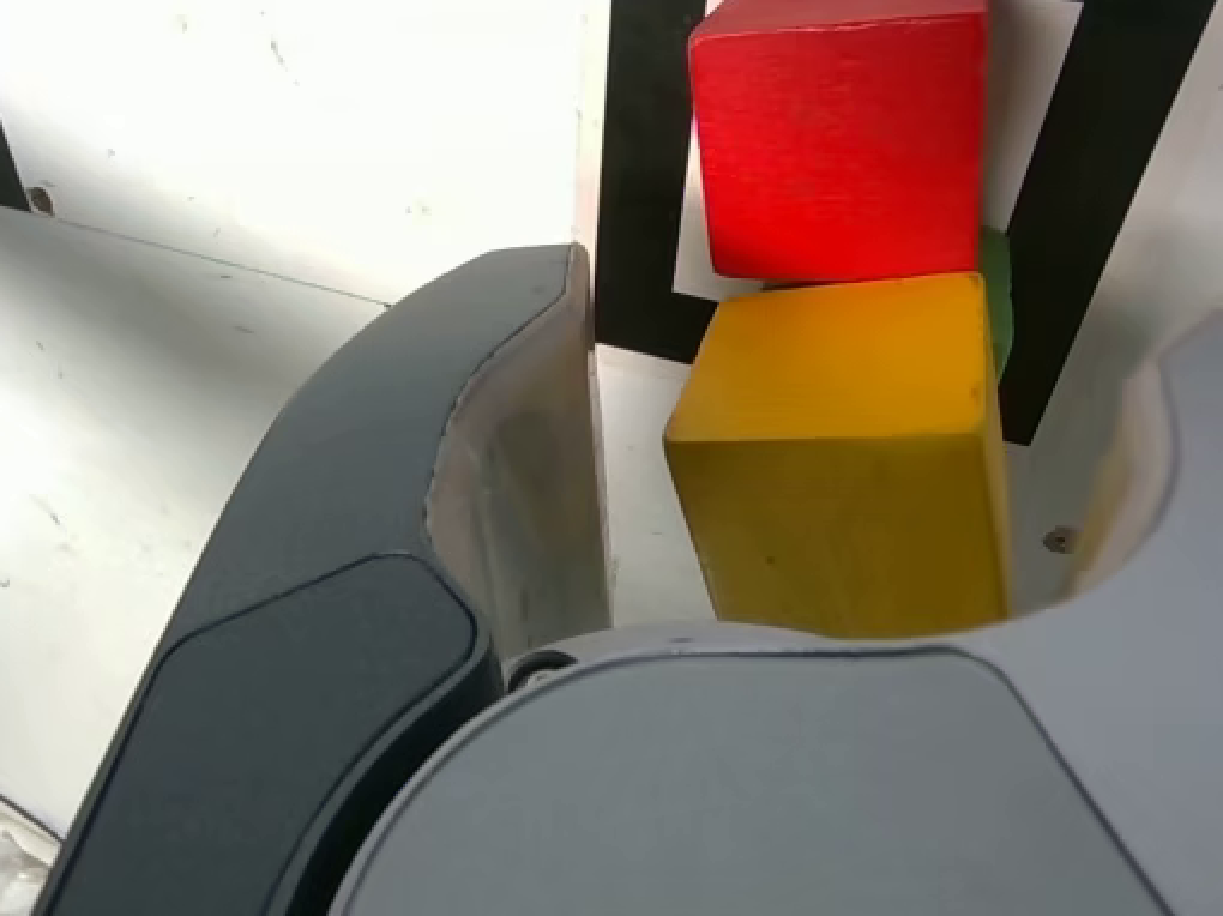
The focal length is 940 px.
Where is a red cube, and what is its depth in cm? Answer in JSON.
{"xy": [842, 123], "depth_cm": 13.1}
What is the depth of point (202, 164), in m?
0.232
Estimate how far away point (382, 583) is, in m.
0.074
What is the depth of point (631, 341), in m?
0.216
